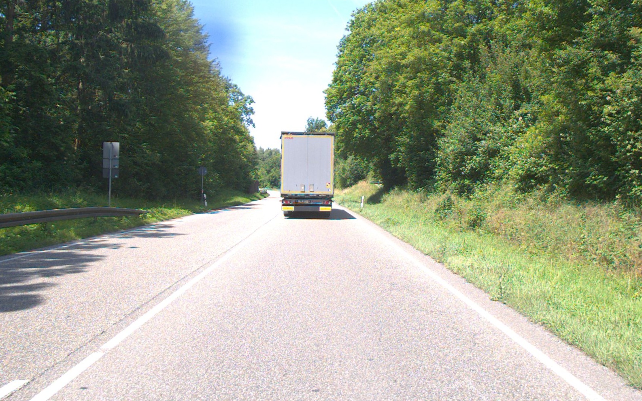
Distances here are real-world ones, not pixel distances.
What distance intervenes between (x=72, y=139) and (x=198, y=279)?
2712 centimetres

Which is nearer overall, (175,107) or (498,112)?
(498,112)

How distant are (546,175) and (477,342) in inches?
627

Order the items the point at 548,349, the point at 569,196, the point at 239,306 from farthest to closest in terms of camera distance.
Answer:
the point at 569,196 → the point at 239,306 → the point at 548,349

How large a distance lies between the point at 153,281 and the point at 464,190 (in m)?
23.0

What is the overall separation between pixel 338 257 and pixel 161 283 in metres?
5.21

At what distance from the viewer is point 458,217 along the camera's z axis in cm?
2805

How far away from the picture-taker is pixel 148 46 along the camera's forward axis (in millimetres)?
38280

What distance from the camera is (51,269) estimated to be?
1207 centimetres

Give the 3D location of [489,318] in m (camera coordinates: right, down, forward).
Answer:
(2.04, 1.36, 7.90)

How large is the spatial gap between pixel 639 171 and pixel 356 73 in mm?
42548

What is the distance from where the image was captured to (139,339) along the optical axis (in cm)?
660

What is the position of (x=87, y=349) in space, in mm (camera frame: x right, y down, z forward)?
(-2201, 1336, 6245)

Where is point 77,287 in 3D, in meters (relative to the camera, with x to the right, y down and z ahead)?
(-3.69, 1.25, 9.99)

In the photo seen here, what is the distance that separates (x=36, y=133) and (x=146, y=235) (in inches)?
532

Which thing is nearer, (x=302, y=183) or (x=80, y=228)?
(x=80, y=228)

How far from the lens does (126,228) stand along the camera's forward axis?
23.2 metres

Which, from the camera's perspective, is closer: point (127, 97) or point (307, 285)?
point (307, 285)

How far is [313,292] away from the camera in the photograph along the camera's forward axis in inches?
380

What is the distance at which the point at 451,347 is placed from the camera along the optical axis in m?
6.42

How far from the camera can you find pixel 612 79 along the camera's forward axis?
52.7 ft

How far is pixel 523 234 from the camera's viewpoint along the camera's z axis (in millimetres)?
18988

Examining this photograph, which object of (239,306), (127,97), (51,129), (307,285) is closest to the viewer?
(239,306)
